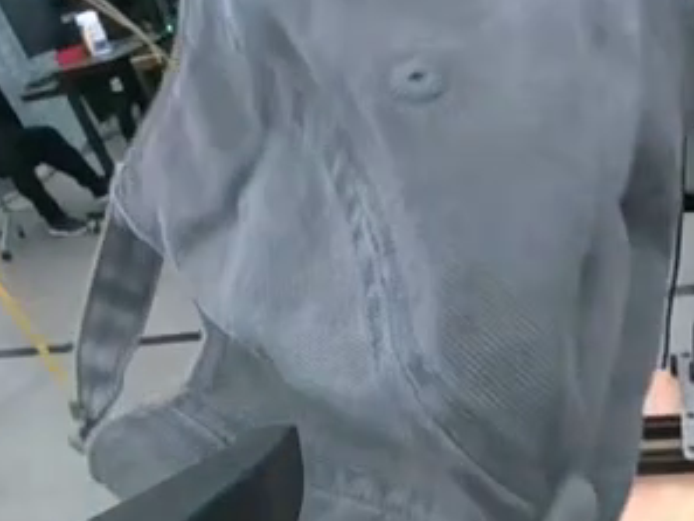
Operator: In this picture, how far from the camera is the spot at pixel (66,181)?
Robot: It's about 17.1 feet away.
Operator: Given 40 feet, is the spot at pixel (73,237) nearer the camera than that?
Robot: Yes
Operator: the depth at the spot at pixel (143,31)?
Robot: I'd say 16.4 feet.
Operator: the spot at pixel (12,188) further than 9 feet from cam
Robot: Yes
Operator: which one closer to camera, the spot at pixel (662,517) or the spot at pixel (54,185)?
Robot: The spot at pixel (662,517) sits closer.
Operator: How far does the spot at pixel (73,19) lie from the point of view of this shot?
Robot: About 16.1 feet from the camera.
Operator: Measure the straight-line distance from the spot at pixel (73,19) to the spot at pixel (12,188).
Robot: approx 3.7 feet
